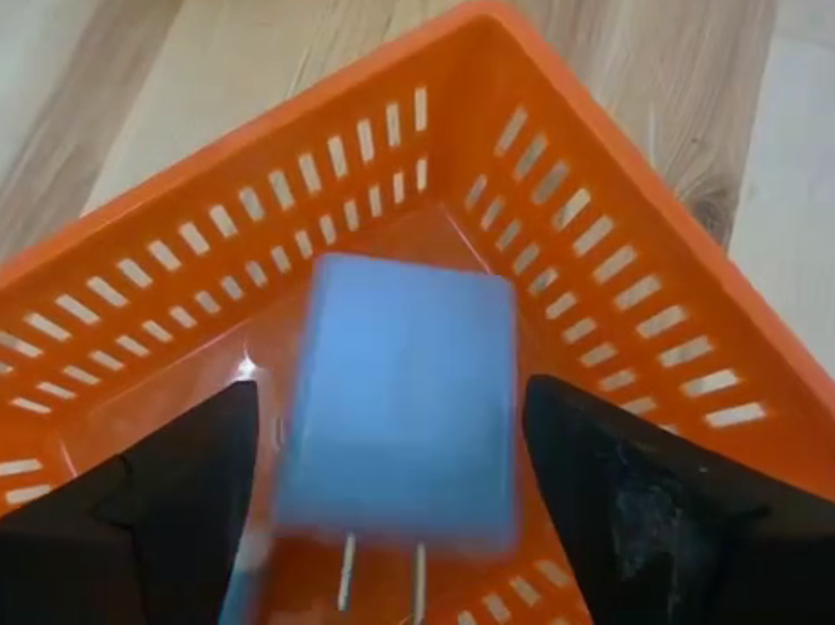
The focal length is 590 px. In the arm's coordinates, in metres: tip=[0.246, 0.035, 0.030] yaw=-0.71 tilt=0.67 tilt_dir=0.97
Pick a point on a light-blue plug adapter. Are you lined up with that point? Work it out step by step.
Light-blue plug adapter: at (396, 407)
Going straight down, the gripper lands at: (399, 412)
Error right in the picture: about 0.000 m
Error up in the picture: about 0.001 m
Picture right, in the arm's axes = (cos(yaw), sin(yaw)) = (cos(-0.71), sin(-0.71)) = (0.758, -0.652)
Picture up, in the arm's axes = (-sin(yaw), cos(yaw)) = (0.652, 0.758)
Move = error right * picture right + error up * picture up = 0.000 * (0.758, -0.652) + 0.001 * (0.652, 0.758) = (0.001, 0.001) m
New position = tip + move = (0.246, 0.035) + (0.001, 0.001) = (0.247, 0.036) m
Distance to move = sqrt(0.001^2 + 0.001^2) = 0.001 m
Lined up (within 0.02 m)? 0.001 < 0.02, so yes
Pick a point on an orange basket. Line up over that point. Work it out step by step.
Orange basket: at (86, 361)
Going straight down, the gripper lands at: (399, 412)
Error right in the picture: about -0.072 m
Error up in the picture: about 0.013 m
Picture right, in the arm's axes = (cos(yaw), sin(yaw)) = (cos(-0.71), sin(-0.71)) = (0.758, -0.652)
Picture up, in the arm's axes = (-sin(yaw), cos(yaw)) = (0.652, 0.758)
Move = error right * picture right + error up * picture up = -0.072 * (0.758, -0.652) + 0.013 * (0.652, 0.758) = (-0.046, 0.057) m
New position = tip + move = (0.246, 0.035) + (-0.046, 0.057) = (0.200, 0.092) m
Distance to move = sqrt((-0.046)^2 + 0.057^2) = 0.073 m
Already lined up (within 0.02 m)? 0.073 >= 0.02, so no
